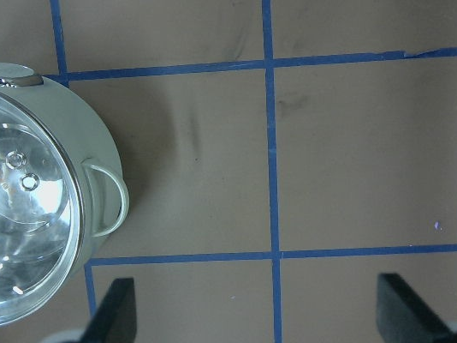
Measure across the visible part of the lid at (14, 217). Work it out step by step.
True span ≈ 20.9 cm
Edges: (14, 101), (14, 319)
Span in pixels = 319 - 101 = 218 px
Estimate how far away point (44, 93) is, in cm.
39.3
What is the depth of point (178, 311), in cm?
52.5
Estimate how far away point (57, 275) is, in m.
0.38
